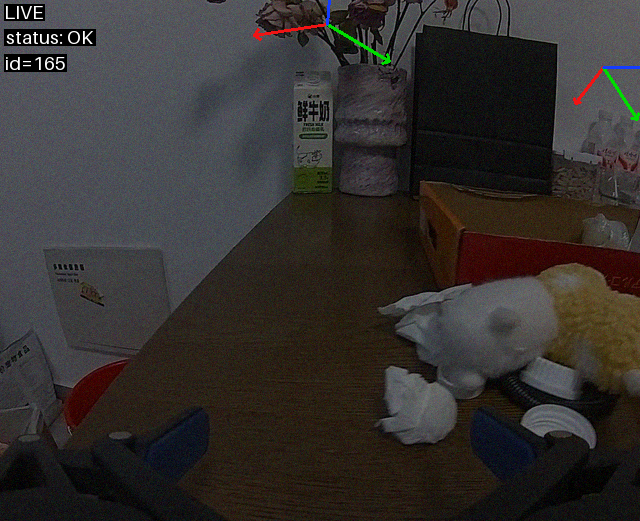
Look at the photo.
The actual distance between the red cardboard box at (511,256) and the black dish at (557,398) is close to 5 inches.
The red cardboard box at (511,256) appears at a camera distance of 11 inches.
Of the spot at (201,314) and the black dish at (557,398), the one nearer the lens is the black dish at (557,398).
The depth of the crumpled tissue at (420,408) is 7 inches.
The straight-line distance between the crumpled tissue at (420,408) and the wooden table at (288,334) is 5 inches.
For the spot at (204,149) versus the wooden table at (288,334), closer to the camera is the wooden table at (288,334).
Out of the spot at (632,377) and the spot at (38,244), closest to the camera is the spot at (632,377).
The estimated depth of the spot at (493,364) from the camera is 8 inches.
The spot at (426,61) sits 26 inches from the camera.
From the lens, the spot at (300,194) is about 30 inches away.
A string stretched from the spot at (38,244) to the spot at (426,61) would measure 45 inches.
